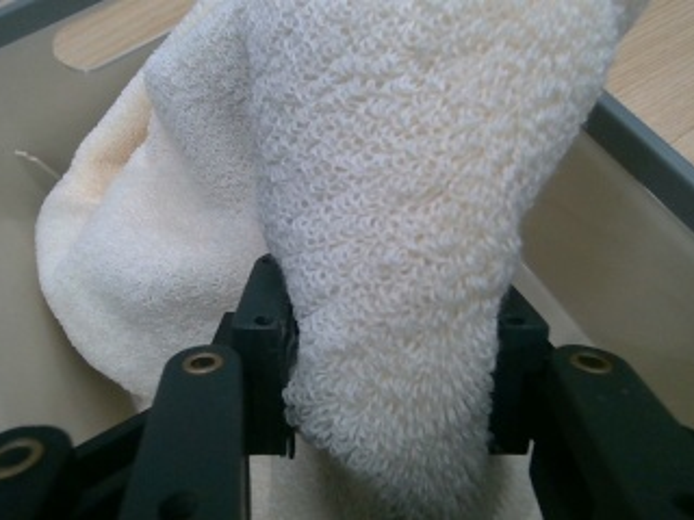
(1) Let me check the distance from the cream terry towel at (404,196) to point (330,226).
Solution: The real-world distance between the cream terry towel at (404,196) and point (330,226) is approximately 0.013 m.
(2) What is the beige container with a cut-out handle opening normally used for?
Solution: It is normally used for storing or carrying items.
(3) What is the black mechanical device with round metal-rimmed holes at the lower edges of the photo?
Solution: A robotic gripper
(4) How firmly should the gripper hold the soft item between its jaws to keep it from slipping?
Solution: Firmly, pinching a thick fold
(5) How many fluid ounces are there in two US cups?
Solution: 16 fluid ounces
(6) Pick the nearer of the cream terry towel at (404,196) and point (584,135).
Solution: Between the cream terry towel at (404,196) and point (584,135), the one that comes first in depth is the cream terry towel at (404,196).
